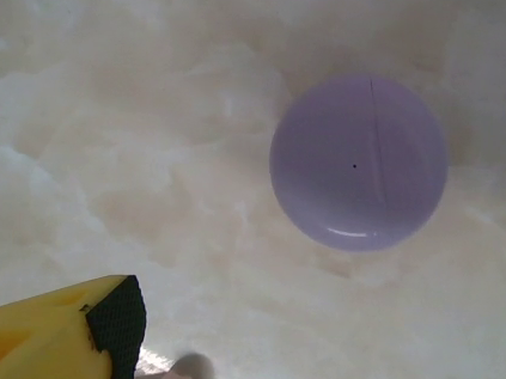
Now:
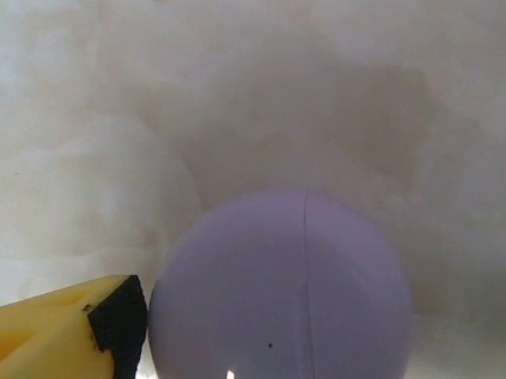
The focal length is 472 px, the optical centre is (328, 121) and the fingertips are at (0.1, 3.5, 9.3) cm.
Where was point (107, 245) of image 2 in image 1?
[228, 134]
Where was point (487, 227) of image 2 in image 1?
[495, 100]
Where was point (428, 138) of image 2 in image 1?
[450, 40]
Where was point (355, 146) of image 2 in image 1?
[399, 51]
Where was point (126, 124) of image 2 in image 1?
[237, 50]
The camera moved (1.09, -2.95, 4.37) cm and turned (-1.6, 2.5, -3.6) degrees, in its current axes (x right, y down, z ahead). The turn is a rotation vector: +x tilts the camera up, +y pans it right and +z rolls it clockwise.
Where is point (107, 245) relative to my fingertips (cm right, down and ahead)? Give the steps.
In image 1: (228, 134)
Lens distortion: small
With the camera's turn undone = (228, 134) rotated by (1.6, -2.5, 3.6) degrees = (206, 114)
Disparity in y = 114 - 245 = -131 px
Pixels from centre = 114 - 121 = -7 px
Depth = (focal length × move down - pixels from centre × move ahead) / disparity = (472 × (-2.95) - (-7) × 4.37) / (-131) = (-1392.4 - (-30.59)) / (-131) = -1361.81 / (-131) = 10.4 cm
Right of the camera = (x - centre x) × depth / focal length = (107 - 328) × 10.4 / 472 = -4.9 cm
Down from the camera = (y - centre y) × depth / focal length = (245 - 121) × 10.4 / 472 = 2.7 cm
Offset = (right, down, depth) - fingertips = (-4.9, 2.7, 10.4) - (0.1, 3.5, 9.3) = (-5.0, -0.8, 1.1) cm
If I closed now, would that point be between the fingertips? maybe
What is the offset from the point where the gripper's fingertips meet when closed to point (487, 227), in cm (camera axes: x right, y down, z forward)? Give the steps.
In image 1: (495, 100)
Lens distortion: small
With the camera's turn undone = (495, 100) rotated by (1.6, -2.5, 3.6) degrees = (474, 97)
Disparity in y = 97 - 227 = -130 px
Pixels from centre = 97 - 121 = -24 px
Depth = (focal length × move down - pixels from centre × move ahead) / disparity = (472 × (-2.95) - (-24) × 4.37) / (-130) = (-1392.4 - (-104.88)) / (-130) = -1287.52 / (-130) = 9.9 cm
Right of the camera = (x - centre x) × depth / focal length = (487 - 328) × 9.9 / 472 = 3.3 cm
Down from the camera = (y - centre y) × depth / focal length = (227 - 121) × 9.9 / 472 = 2.2 cm
Offset = (right, down, depth) - fingertips = (3.3, 2.2, 9.9) - (0.1, 3.5, 9.3) = (3.2, -1.3, 0.6) cm
If I closed now, would that point be between the fingertips? maybe
